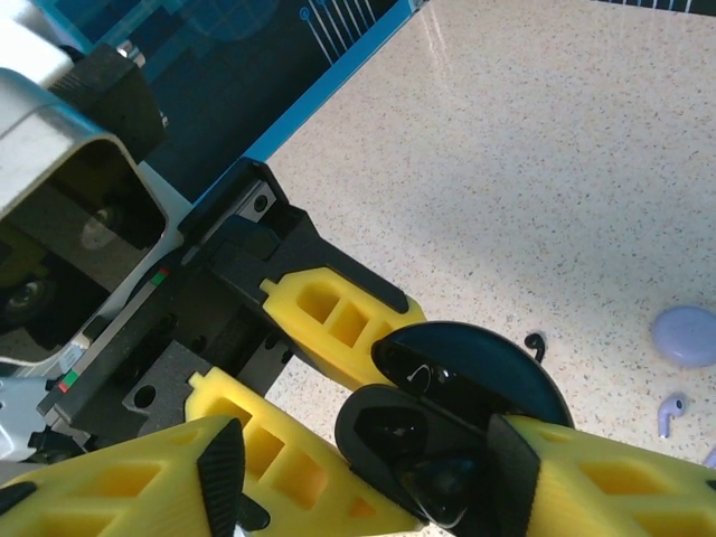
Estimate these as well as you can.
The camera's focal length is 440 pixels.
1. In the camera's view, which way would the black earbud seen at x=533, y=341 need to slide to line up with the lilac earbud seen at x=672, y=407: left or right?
right
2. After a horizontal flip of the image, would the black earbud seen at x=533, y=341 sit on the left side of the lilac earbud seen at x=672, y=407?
no
